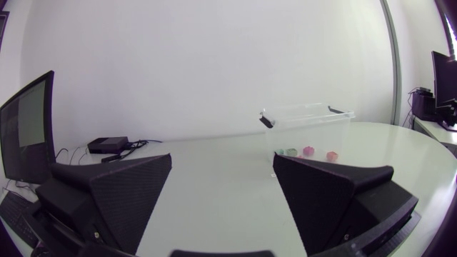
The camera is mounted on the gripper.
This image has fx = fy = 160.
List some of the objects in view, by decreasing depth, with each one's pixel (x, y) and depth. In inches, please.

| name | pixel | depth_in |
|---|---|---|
| pink small object | [331, 156] | 17.1 |
| pink small object | [308, 150] | 16.0 |
| clear plastic bin | [324, 128] | 14.9 |

